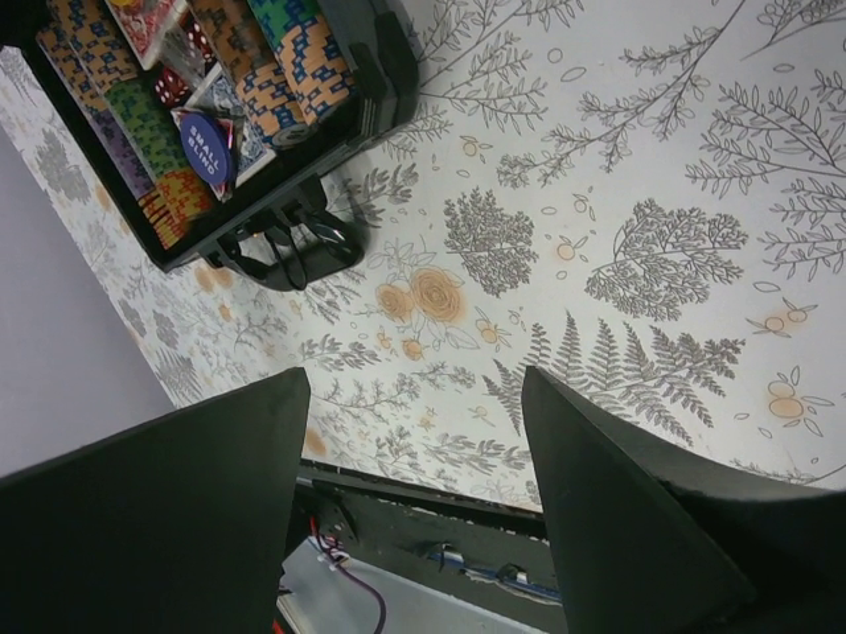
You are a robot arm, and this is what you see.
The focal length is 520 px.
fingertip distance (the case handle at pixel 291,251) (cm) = 25.1
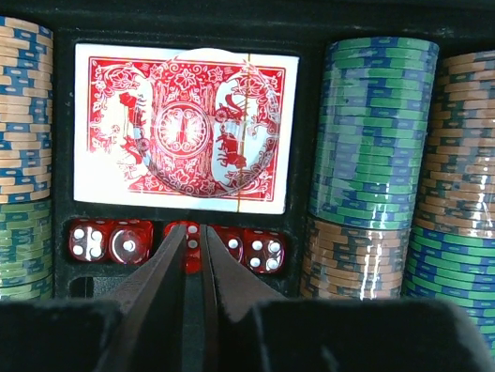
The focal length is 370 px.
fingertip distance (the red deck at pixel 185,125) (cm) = 4.5
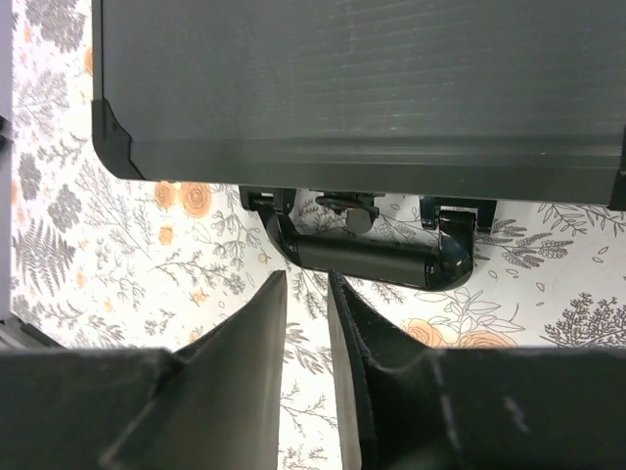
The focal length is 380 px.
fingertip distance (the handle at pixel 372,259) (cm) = 9.6
